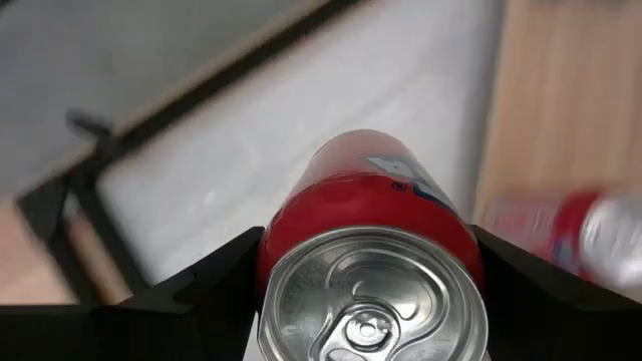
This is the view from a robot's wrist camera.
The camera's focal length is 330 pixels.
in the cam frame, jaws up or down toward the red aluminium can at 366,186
Up.

